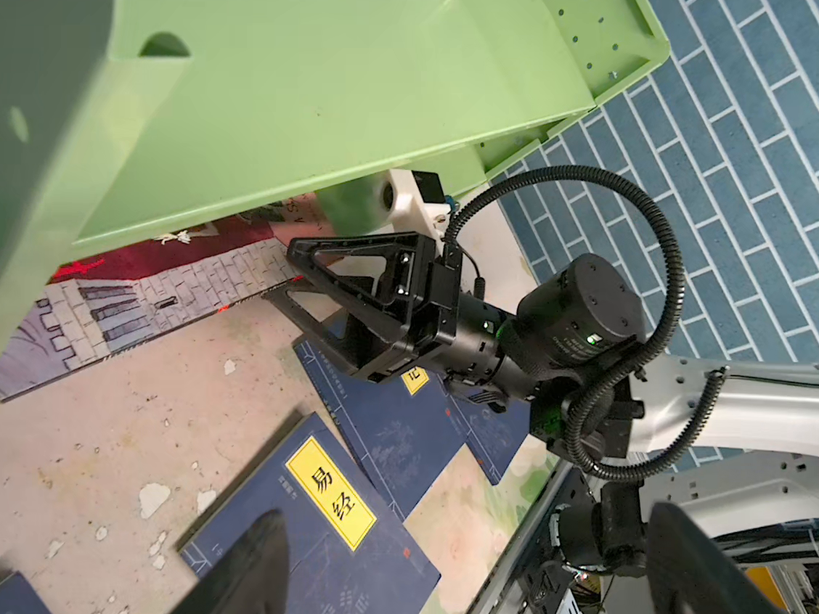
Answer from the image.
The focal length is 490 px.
left/right distance from the fingertips to the red-and-grey book at (149, 289)
A rough figure will do. -> Left: 17 cm.
After a 9 cm push forward along its pointing axis, is the end effector still shy of the red-and-grey book at (149, 289)? Yes or no? -> Yes.
